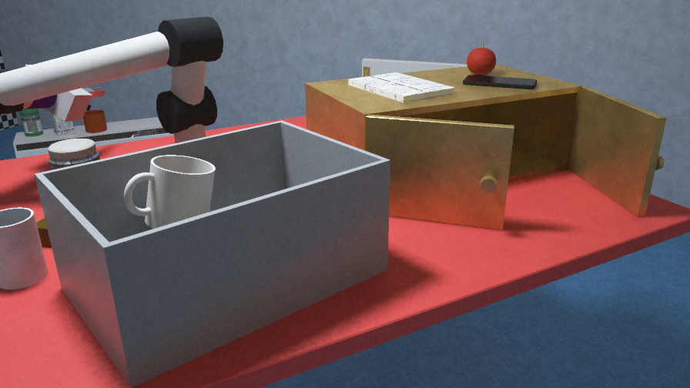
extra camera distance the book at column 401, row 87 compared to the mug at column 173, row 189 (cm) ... 34
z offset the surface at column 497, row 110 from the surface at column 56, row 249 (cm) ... 63
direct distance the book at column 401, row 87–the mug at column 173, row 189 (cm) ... 51
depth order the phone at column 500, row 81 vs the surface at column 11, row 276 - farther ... phone at column 500, row 81
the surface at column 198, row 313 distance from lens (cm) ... 64
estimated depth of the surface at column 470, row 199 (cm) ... 94
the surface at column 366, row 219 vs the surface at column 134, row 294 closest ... surface at column 134, row 294
